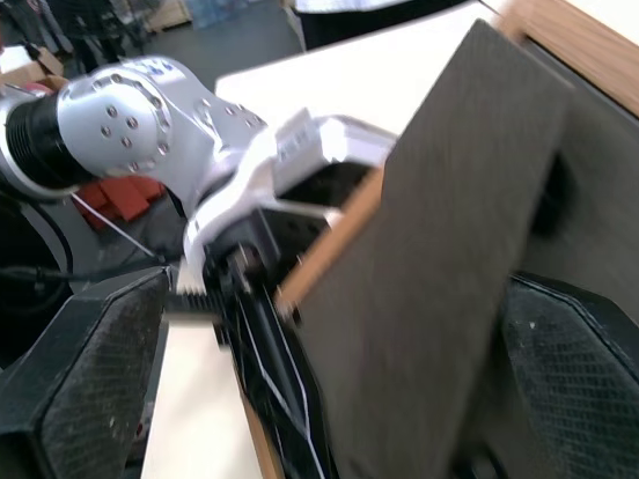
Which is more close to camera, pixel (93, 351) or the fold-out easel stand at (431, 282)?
Pixel (93, 351).
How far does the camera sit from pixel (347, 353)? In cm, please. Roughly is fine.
13 centimetres.
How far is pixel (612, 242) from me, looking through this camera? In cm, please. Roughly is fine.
9 centimetres.
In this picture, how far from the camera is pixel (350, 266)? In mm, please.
134 millimetres.
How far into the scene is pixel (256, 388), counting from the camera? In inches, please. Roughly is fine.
6 inches.
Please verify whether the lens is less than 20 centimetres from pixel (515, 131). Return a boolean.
True
